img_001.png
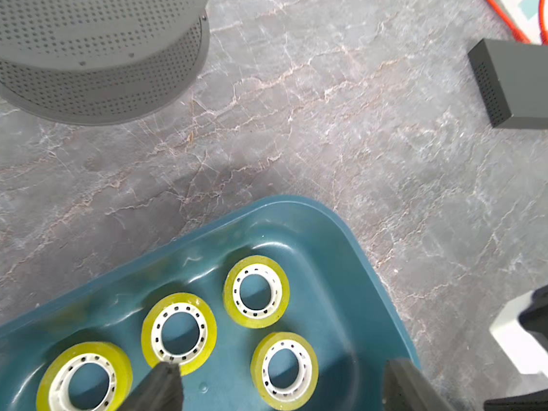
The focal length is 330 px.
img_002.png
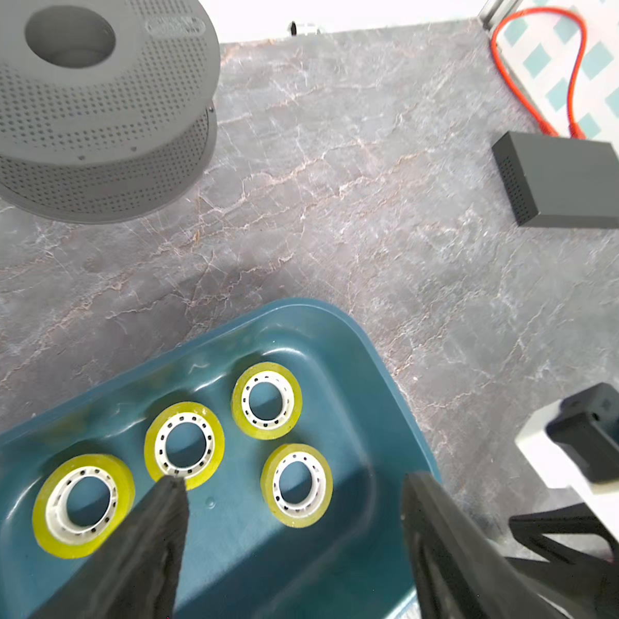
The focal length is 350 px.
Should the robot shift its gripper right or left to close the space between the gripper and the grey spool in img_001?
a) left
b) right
a) left
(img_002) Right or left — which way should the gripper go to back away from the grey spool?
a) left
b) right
b) right
